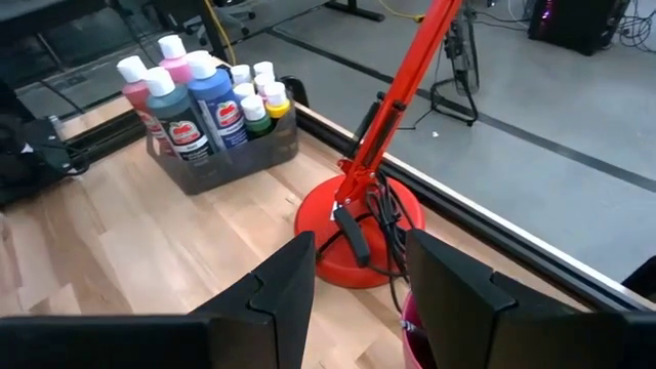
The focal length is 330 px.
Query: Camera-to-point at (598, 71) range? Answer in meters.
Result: 2.002 meters
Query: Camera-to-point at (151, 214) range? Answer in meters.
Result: 0.447 meters
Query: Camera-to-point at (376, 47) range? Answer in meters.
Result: 2.538 meters
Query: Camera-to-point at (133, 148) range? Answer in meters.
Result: 0.557 meters
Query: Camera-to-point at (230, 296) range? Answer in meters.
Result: 0.063 meters
